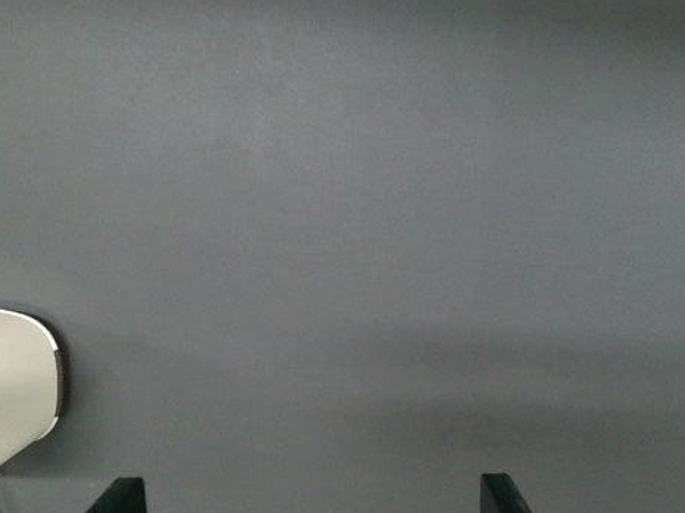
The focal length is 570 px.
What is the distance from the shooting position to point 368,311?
0.552m

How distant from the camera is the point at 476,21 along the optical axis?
0.517 meters

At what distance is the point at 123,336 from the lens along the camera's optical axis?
56.8 cm

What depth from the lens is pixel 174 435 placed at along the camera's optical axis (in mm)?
578

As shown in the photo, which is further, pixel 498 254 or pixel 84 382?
pixel 84 382

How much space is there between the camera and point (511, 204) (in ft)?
1.749

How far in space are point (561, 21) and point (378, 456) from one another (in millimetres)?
443

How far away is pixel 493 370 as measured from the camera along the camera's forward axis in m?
0.552

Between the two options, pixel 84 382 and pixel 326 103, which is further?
pixel 84 382

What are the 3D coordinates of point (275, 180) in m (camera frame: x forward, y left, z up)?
(0.543, 0.063, 0.070)

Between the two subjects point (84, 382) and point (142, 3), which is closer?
point (142, 3)

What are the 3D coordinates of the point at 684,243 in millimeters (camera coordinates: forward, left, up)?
(528, -319, 12)

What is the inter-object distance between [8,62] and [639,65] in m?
0.575

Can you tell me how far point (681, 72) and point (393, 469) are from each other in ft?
1.504

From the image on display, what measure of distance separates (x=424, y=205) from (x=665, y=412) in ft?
1.032

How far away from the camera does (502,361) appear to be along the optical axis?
0.550m

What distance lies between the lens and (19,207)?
559mm

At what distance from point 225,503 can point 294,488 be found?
0.249ft

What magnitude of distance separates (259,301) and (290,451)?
6.26 inches

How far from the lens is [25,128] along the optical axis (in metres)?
0.550

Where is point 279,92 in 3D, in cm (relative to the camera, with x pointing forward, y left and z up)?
(53.4, 5.7, 14.9)
